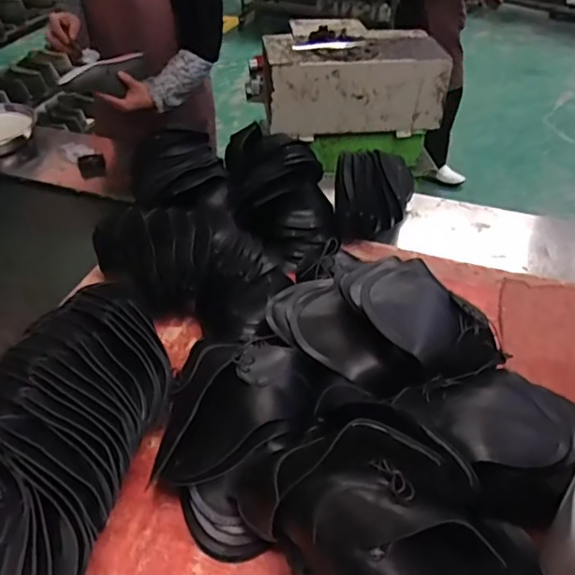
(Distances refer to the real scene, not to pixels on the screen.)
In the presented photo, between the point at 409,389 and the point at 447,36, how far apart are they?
7.007 ft

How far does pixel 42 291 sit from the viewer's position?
1105 millimetres

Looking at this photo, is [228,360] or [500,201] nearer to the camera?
[228,360]

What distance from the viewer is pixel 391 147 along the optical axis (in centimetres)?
146.8

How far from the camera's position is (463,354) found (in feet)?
2.445

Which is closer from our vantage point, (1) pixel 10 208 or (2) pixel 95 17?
(1) pixel 10 208

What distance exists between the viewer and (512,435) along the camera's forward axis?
2.153ft

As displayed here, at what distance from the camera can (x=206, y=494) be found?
0.703m

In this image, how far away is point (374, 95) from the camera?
4.507 ft

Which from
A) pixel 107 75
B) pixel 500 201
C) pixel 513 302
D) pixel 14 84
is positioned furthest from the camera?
pixel 500 201

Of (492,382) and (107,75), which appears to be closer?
(492,382)

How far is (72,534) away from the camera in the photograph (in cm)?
61.0

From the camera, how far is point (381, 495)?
553 millimetres

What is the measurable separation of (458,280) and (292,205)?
14.31 inches

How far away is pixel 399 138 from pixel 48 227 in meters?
0.904

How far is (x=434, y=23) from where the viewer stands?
2345 millimetres

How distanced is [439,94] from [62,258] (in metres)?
0.988

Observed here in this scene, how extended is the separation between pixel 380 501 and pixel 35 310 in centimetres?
78.5

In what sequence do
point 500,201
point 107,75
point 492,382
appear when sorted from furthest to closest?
point 500,201 → point 107,75 → point 492,382

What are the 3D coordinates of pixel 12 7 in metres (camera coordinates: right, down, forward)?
(-0.890, -0.905, 1.768)

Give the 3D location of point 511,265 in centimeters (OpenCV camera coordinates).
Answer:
(46.6, -4.6, 113.5)

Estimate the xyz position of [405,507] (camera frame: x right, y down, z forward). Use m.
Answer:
(0.116, 0.216, 0.537)

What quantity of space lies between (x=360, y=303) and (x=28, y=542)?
48.1 centimetres
